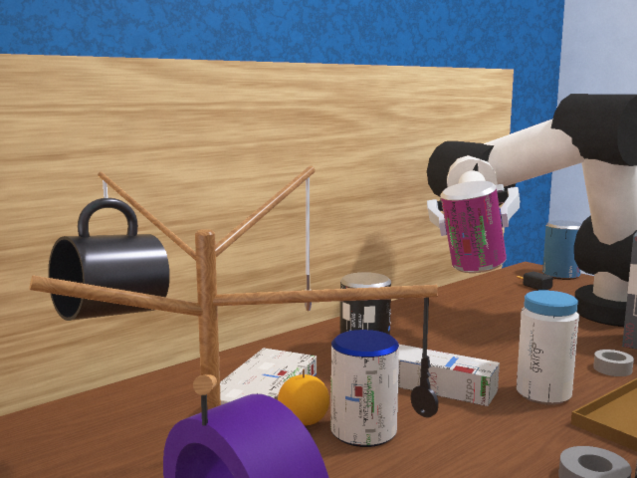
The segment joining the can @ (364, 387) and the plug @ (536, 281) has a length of 69.8 cm.
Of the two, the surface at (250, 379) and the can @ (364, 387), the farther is the surface at (250, 379).
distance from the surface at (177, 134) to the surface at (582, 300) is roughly 71.5 cm
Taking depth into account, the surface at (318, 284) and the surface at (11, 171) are 55.4 cm apart.
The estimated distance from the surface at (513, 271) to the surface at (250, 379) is 78.7 cm.
